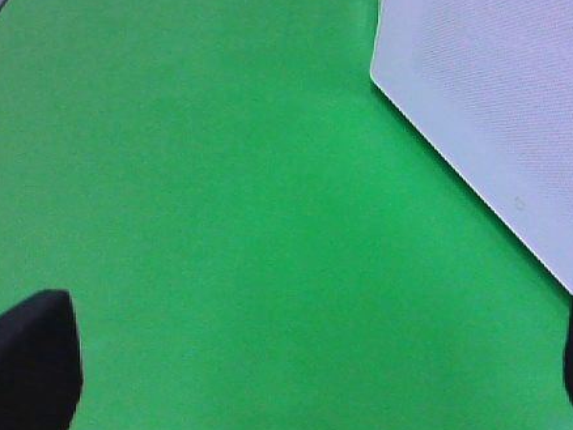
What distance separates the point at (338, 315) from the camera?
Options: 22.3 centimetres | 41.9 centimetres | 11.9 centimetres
41.9 centimetres
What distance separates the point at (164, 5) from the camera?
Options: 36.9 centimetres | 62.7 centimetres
62.7 centimetres
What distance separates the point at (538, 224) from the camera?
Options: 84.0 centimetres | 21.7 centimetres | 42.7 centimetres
42.7 centimetres
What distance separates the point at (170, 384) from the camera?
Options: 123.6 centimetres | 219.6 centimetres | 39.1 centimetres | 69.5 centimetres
39.1 centimetres
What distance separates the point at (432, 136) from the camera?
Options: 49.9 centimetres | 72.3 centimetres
49.9 centimetres
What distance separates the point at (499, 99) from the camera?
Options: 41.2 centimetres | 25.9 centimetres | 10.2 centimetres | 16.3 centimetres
41.2 centimetres
